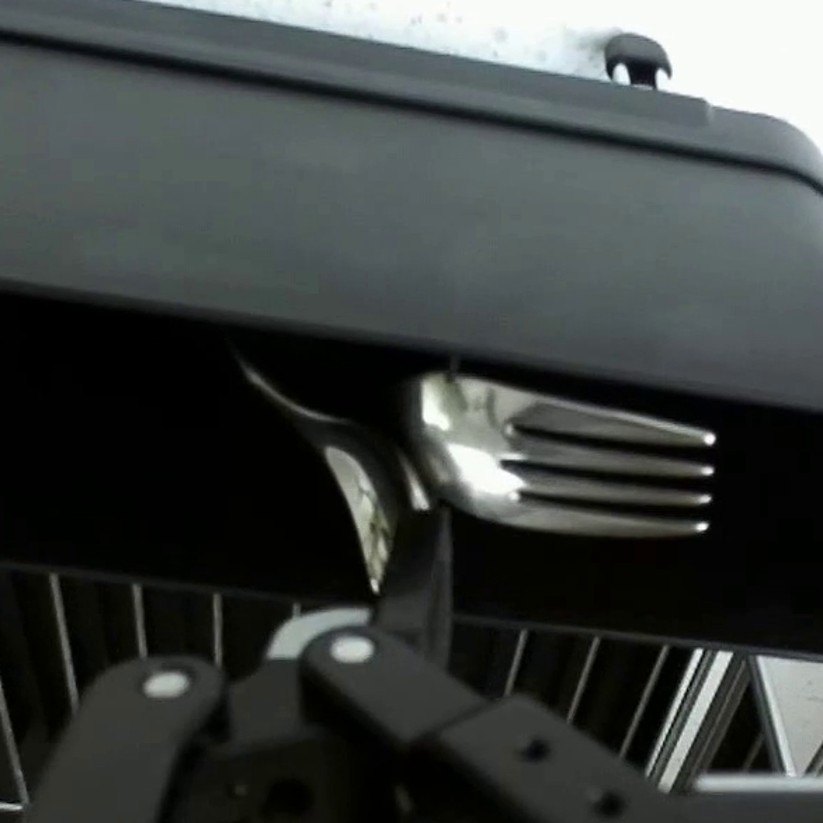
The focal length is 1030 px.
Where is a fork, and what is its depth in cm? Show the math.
Pixel: (537, 462)
Endpoints: (407, 432), (711, 500)
Span in the image = √((711 − 407)² + (500 − 432)²) = 312 px
Physical span ≈ 5.1 cm
Depth = focal length × physical span / span in the image = 1030 × 5.1 / 312 = 16.8 cm
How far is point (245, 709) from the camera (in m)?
0.11
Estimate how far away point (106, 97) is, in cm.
21.4
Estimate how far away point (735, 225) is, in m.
0.22
